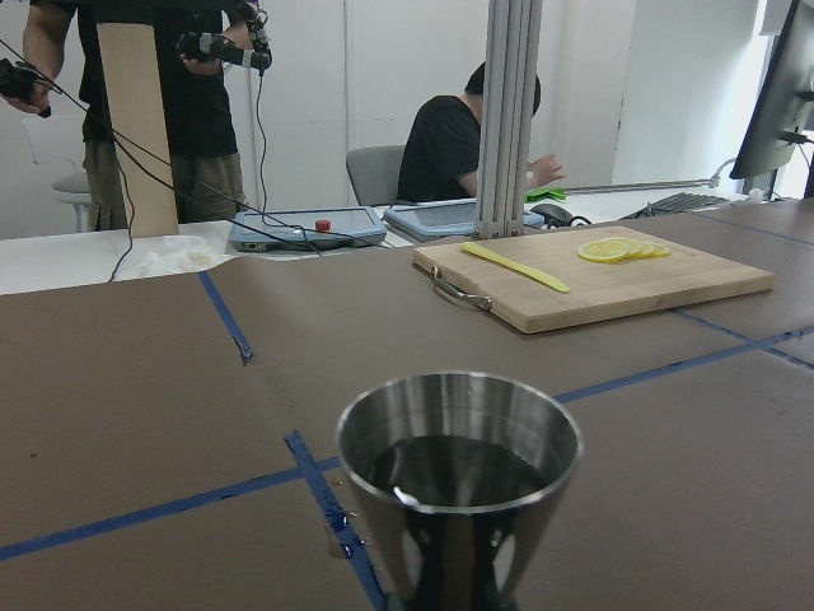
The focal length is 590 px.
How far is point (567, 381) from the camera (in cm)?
44.8
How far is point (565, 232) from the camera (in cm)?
79.7
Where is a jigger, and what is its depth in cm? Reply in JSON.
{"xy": [457, 489], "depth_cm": 20.3}
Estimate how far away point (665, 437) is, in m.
0.380
